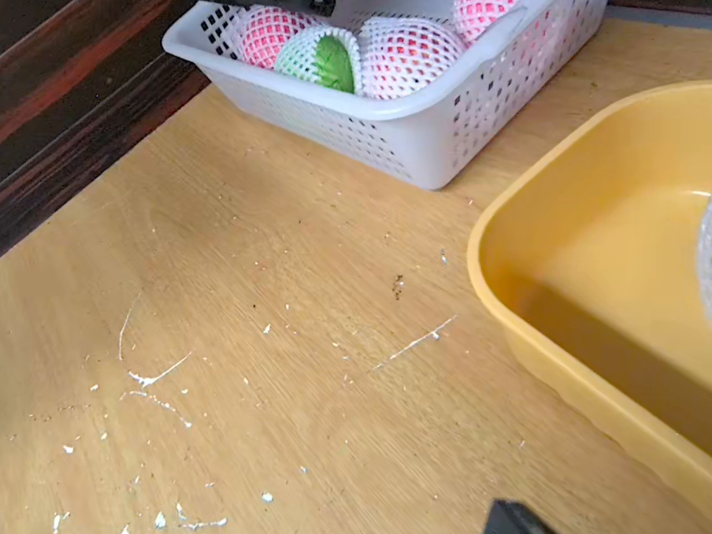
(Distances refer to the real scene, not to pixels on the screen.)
Q: Next, the distance between the point at (22,513) and the point at (491,296). Answer in a sentence.
A: The point at (22,513) and the point at (491,296) sit about 334 millimeters from each other.
Q: Give me the range from the camera to the point at (574,69). Use a full sentence.
A: The distance from the camera to the point at (574,69) comes out to 440 millimeters.
Q: Which is nearer in depth, the point at (455,153) or the point at (267,520)? Answer in a sentence.
A: The nearer to the camera, of the point at (455,153) and the point at (267,520), is the point at (267,520).
Q: What's the camera depth reading for the point at (102,490)? Answer in a sentence.
A: The range from the camera to the point at (102,490) is 329 millimeters.
Q: Estimate how far the point at (574,69) lies from the point at (455,153) in the physical scene. Answer in a sentence.
A: The 3D distance between the point at (455,153) and the point at (574,69) comes to 133 millimeters.
Q: whats closer to the camera the point at (491,296) or the point at (22,513)
Answer in a sentence.
A: Of the point at (491,296) and the point at (22,513), the shallower in depth is the point at (491,296).
Q: Does the point at (549,60) fall at a range of less than 700 millimeters from the camera? True or false?
A: true
